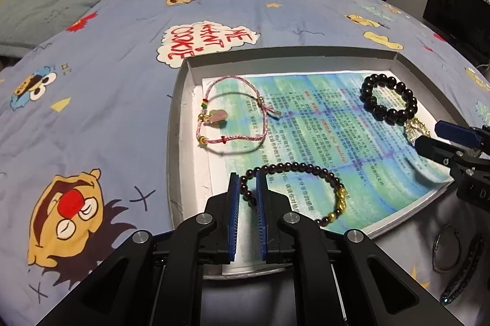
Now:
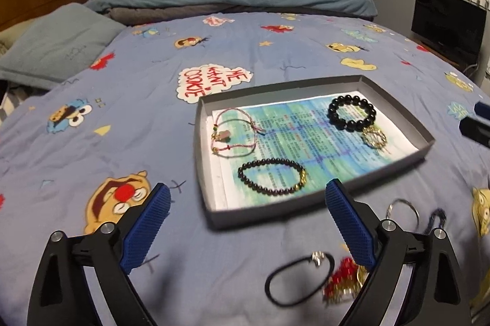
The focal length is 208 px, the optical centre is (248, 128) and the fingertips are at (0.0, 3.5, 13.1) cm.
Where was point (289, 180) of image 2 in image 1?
[319, 200]
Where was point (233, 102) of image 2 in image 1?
[232, 68]
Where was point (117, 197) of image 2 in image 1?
[62, 209]
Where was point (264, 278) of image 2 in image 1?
out of view
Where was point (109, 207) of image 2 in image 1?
[52, 225]
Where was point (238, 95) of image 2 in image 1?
[241, 59]
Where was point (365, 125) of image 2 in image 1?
[407, 117]
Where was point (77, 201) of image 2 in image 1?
[24, 207]
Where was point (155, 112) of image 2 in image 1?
[126, 79]
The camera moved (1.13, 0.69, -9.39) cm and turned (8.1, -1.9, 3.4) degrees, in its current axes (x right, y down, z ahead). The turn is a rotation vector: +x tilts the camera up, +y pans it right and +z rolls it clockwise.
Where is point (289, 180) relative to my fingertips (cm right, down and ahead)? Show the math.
Match in image 1: (319, 200)
Lens distortion: small
Corrected for the turn = (319, 200) rotated by (-8.1, 1.9, -3.4) degrees = (337, 231)
Shift in y = 231 - 180 = 51 px
Pixels from centre = 231 - 128 = 103 px
Depth = (focal length × move down - pixels from centre × move ahead) / shift = (208 × 0.69 - 103 × (-9.39)) / 51 = (143.52 - (-967.17)) / 51 = 1110.69 / 51 = 21.8 cm
Right of the camera ≈ 4.5 cm
Down from the camera ≈ 5.7 cm
From the fingertips = (right, down, depth) - fingertips = (4.5, 5.7, 21.8) - (0.0, 3.5, 13.1) = (4.5, 2.2, 8.7) cm
Between the fingers? no
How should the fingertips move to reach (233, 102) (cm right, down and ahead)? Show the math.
Match in image 1: (232, 68)
Lens distortion: small
Corrected for the turn = (232, 68) rotated by (-8.1, 1.9, -3.4) degrees = (237, 100)
Shift in x = 237 - 233 = 4 px, too small to triangulate
Estimated depth ≈ 31.3 cm
Right of the camera = (x - centre x) × depth / focal length = (233 - 248) × 31.3 / 208 = -2.3 cm
Down from the camera = (y - centre y) × depth / focal length = (102 - 128) × 31.3 / 208 = -3.9 cm
From the fingertips = (right, down, depth) - fingertips = (-2.3, -3.9, 31.3) - (0.0, 3.5, 13.1) = (-2.3, -7.4, 18.2) cm
Between the fingers? no
